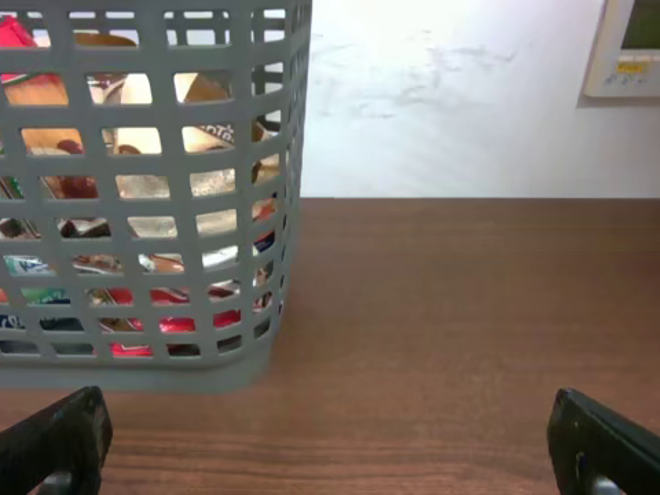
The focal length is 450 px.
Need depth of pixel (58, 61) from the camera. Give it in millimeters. 179 mm.
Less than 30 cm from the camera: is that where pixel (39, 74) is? Yes
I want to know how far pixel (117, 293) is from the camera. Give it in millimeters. Its depth is about 257 mm.
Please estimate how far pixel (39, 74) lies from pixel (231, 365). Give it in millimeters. About 200 mm, straight-line.
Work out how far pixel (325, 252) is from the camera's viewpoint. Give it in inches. 19.4 in from the camera.
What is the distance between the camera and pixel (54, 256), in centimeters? About 23.5 cm from the camera.
